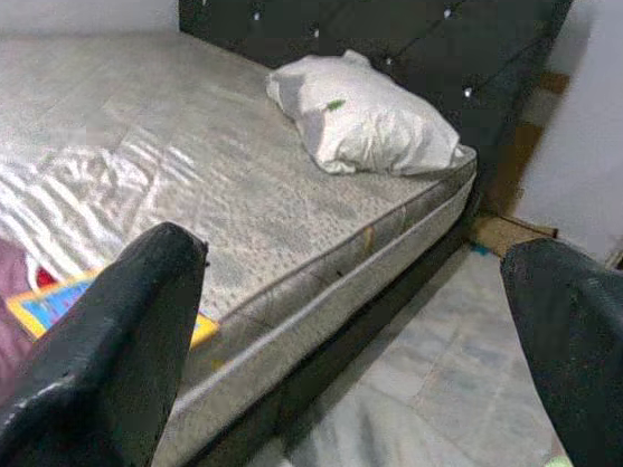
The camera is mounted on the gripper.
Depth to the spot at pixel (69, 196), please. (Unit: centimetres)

Roughly 76.4 cm

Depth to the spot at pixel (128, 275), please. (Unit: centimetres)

Roughly 7.5 cm

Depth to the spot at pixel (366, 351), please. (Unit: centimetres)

Roughly 112.1 cm

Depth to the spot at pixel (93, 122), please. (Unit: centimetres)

Roughly 101.6 cm

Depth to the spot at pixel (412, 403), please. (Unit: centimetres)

Roughly 102.2 cm

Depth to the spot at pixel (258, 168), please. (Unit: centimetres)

Roughly 97.9 cm

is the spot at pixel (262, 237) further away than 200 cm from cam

Nope

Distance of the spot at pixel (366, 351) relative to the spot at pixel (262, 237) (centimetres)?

Roughly 49.9 cm

